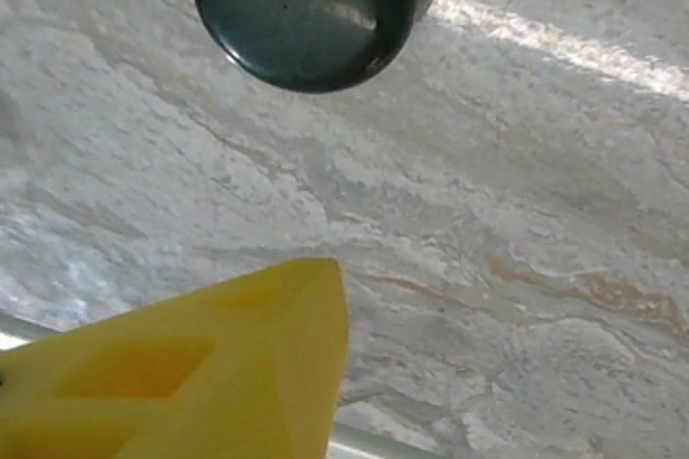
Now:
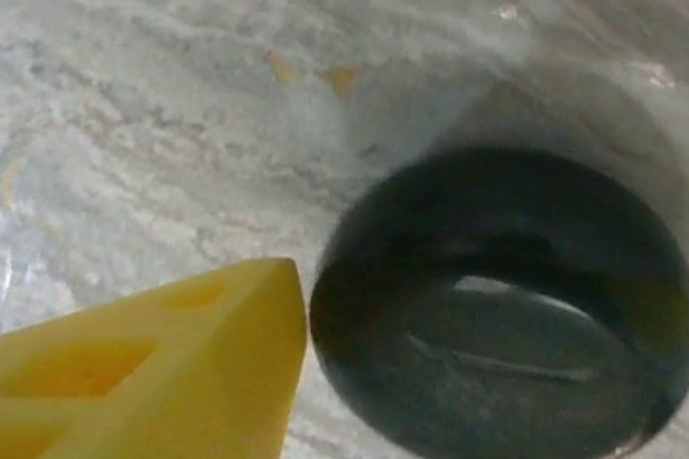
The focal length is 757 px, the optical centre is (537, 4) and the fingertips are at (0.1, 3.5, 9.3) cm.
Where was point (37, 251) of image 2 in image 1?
[71, 13]
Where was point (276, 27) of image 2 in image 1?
out of view
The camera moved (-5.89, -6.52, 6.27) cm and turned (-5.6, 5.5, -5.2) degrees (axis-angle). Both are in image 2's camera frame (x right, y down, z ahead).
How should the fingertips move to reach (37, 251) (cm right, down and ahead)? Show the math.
Match in image 1: (71, 13)
Lens distortion: small
Without the rotation = (71, 13) rotated by (5.6, -5.5, 5.2) degrees = (-35, -112)
Shift in y = -112 - 251 = -363 px
Pixels from centre = -112 - 4 = -116 px
Depth = (focal length * move down - pixels from centre * move ahead) / shift = (757 * (-6.52) - (-116) * 6.27) / (-363) = (-4935.64 - (-727.32)) / (-363) = -4208.32 / (-363) = 11.6 cm
Right of the camera = (x - centre x) * depth / focal length = (37 - 537) * 11.6 / 757 = -7.7 cm
Down from the camera = (y - centre y) * depth / focal length = (251 - 4) * 11.6 / 757 = 3.8 cm
From the fingertips = (right, down, depth) - fingertips = (-7.7, 3.8, 11.6) - (0.1, 3.5, 9.3) = (-7.8, 0.3, 2.3) cm
Between the fingers? no
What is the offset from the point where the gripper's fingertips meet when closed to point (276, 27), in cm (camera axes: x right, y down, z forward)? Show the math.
Match in image 1: out of view, so can't triangulate
Depth ~ 9.2 cm
Right of the camera = (x - centre x) * depth / focal length = (276 - 537) * 9.2 / 757 = -3.2 cm
Down from the camera = (y - centre y) * depth / focal length = (27 - 4) * 9.2 / 757 = 0.3 cm
From the fingertips = (right, down, depth) - fingertips = (-3.2, 0.3, 9.2) - (0.1, 3.5, 9.3) = (-3.3, -3.2, -0.1) cm
Between the fingers? no
